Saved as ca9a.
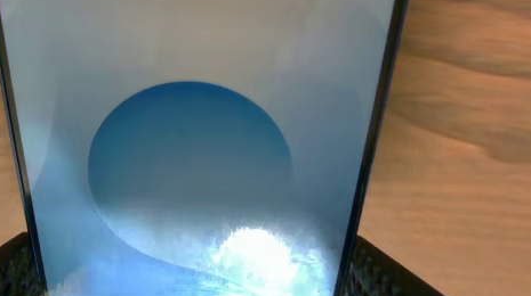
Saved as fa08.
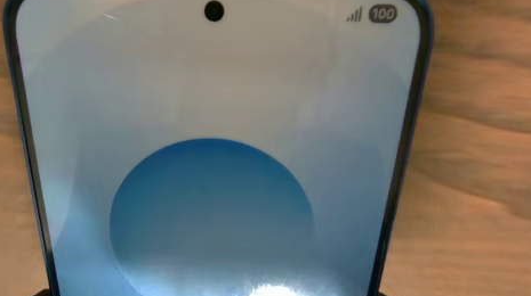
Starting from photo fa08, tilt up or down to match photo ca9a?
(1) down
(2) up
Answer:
(1) down
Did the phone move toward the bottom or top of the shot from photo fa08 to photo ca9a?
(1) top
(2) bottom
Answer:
(1) top
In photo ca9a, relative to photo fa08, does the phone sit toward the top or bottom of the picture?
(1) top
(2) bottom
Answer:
(1) top
